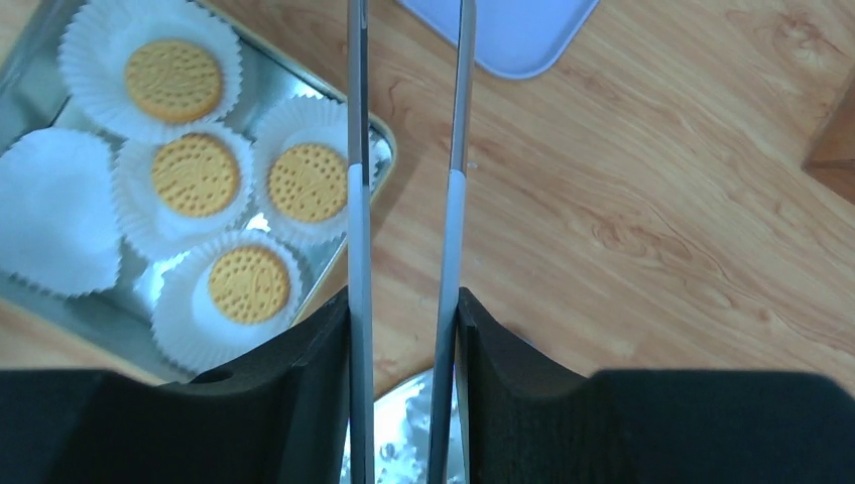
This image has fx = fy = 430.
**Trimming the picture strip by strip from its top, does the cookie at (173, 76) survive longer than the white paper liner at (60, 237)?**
No.

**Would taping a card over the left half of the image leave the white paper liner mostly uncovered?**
No.

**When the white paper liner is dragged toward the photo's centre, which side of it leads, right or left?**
Right.

